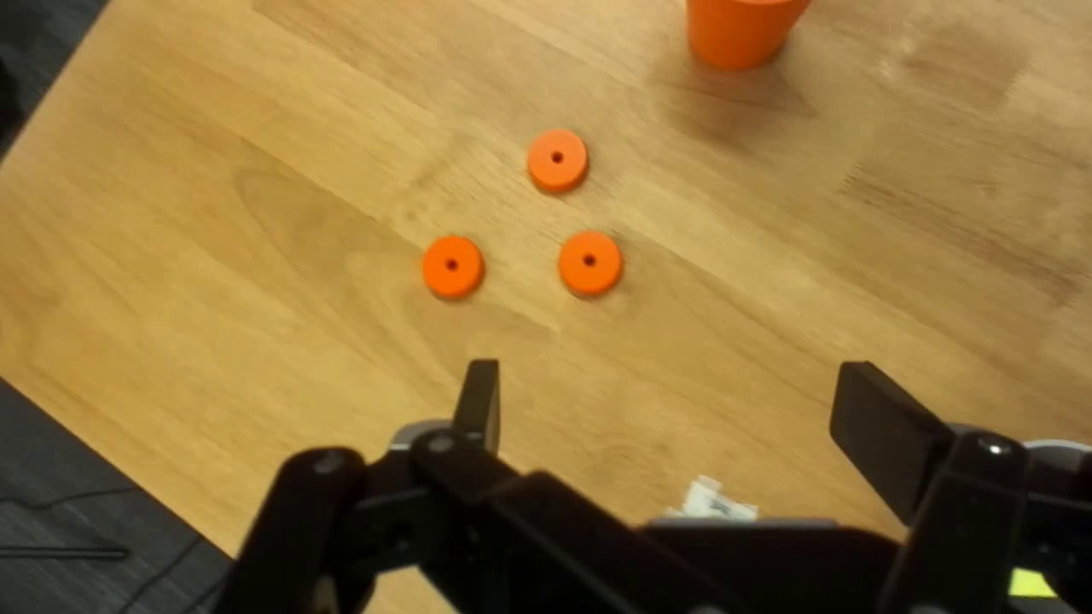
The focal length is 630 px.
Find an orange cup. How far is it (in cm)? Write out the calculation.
Pixel: (737, 28)
Edges: (688, 34), (787, 34)
Size in the image = 787 - 688 = 99 px
Physical size ≈ 5.5 cm
Distance from the camera = focal length * physical size / size in the image = 630 * 5.5 / 99 = 35.0 cm
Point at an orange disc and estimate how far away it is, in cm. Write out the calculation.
Pixel: (559, 152)
Edges: (557, 130), (557, 192)
Size in the image = 192 - 130 = 62 px
Physical size ≈ 3.8 cm
Distance from the camera = focal length * physical size / size in the image = 630 * 3.8 / 62 = 38.6 cm
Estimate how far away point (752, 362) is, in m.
0.355
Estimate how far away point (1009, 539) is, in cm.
8.5
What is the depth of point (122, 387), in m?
0.401
